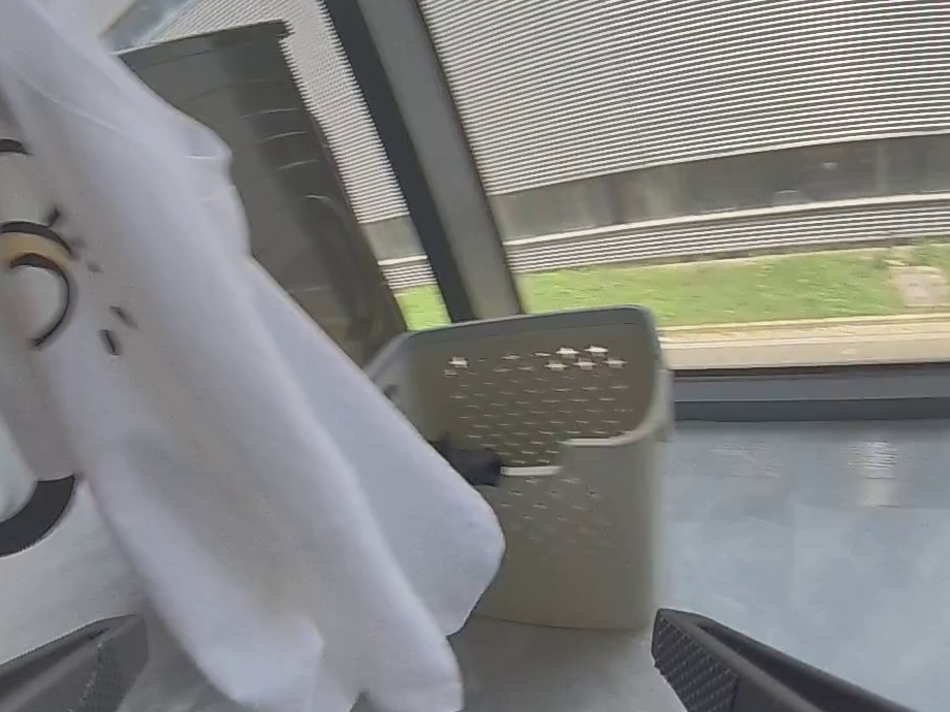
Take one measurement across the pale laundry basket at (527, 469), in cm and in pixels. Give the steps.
Physical size ~ 41.9 cm
Edge pixels: (514, 317), (542, 624)
Size in pixels = sqrt((542 - 514)**2 + (624 - 317)**2) = 308 px
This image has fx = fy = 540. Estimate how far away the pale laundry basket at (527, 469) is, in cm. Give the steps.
Depth = focal length * physical size / size in pixels = 540 * 41.9 / 308 = 73.5 cm
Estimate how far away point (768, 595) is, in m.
0.574
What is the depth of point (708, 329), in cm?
83.5
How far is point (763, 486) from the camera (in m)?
0.710
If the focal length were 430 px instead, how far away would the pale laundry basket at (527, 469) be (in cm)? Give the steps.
Depth = focal length * physical size / size in pixels = 430 * 41.9 / 308 = 58.5 cm
